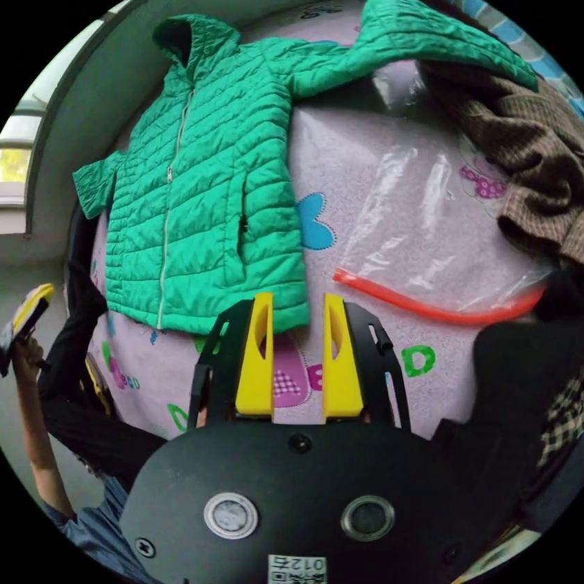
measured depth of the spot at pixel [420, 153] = 13.7 centimeters
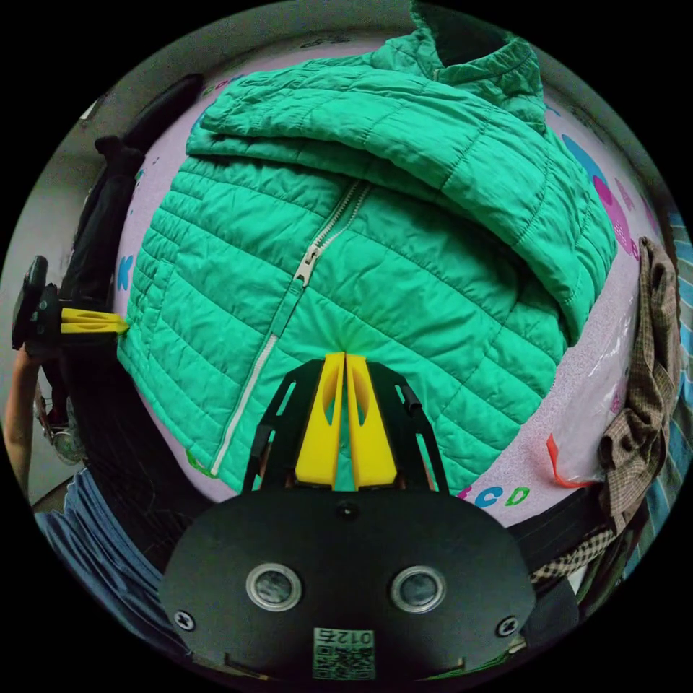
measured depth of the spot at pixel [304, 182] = 12.1 centimeters
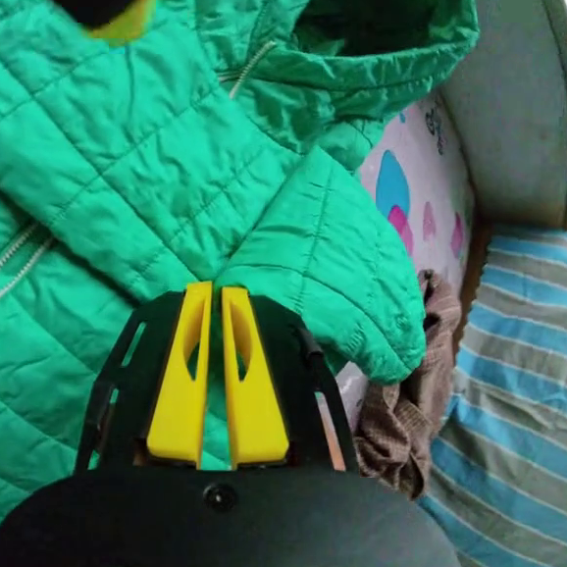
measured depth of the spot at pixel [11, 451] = 8.2 centimeters
